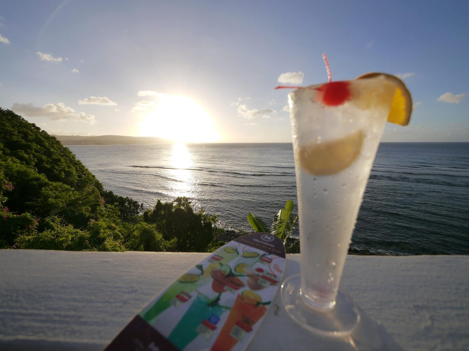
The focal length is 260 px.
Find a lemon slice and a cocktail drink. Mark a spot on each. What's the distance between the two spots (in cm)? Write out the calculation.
Lemon slice: at (331, 154), depth ≈ 19.8 cm
Cocktail drink: at (334, 188), depth ≈ 20.1 cm
Gap in the image plane ≈ 2.6 cm
Depth gap = 20.1 − 19.8 = 0.3 cm
Straight-line distance = √(gap in the image plane² + depth gap²) = √(2.6² + 0.3²) = 2.6 cm
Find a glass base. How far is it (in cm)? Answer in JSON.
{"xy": [317, 317], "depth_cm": 21.2}
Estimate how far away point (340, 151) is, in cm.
19.6
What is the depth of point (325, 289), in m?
0.22
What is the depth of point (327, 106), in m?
0.19
